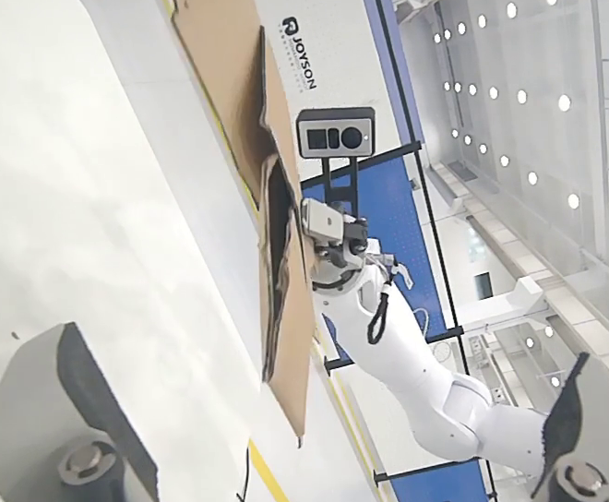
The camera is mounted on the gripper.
### What's nearer the camera in this picture, pixel (471, 284) or pixel (244, 230)?
pixel (244, 230)

### what's the gap in depth from pixel (80, 375) to pixel (406, 111)
Give it in metres. Leave out the unit.
2.77

### What's the camera depth reading for pixel (348, 279) (metres)? Leave out the unit.
0.42

### Tell me the distance between the camera and pixel (328, 91). Give it in metres. Leave out the unit.
2.84

### From the camera, how far is pixel (210, 241) (metres)? Leave out the unit.
2.31

### Pixel (406, 111) to pixel (328, 91), how far (metres)? Leave out the unit.
0.49

